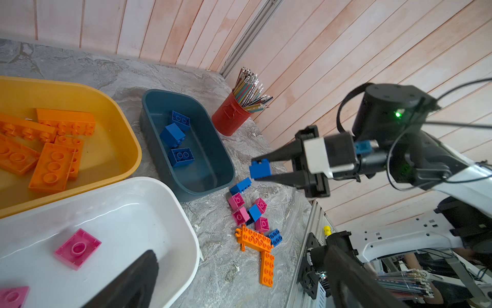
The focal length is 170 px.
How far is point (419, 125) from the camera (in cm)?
22.5
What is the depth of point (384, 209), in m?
0.704
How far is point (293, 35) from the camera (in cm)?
68.4
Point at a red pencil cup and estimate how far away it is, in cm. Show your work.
Pixel: (229, 117)
Edges: (220, 106), (240, 125)
Apparent size = √((240 - 220)² + (125 - 106)²) = 28 px
True size ≈ 8.4 cm
Distance from the camera = focal length × true size / apparent size = 170 × 8.4 / 28 = 51.0 cm
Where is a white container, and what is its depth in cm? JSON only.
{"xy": [130, 213], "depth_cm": 28.4}
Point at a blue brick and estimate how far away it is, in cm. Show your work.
Pixel: (260, 170)
Edges: (250, 170), (270, 166)
Apparent size = √((270 - 250)² + (170 - 166)²) = 20 px
True size ≈ 3.2 cm
Distance from the camera = focal length × true size / apparent size = 170 × 3.2 / 20 = 27.2 cm
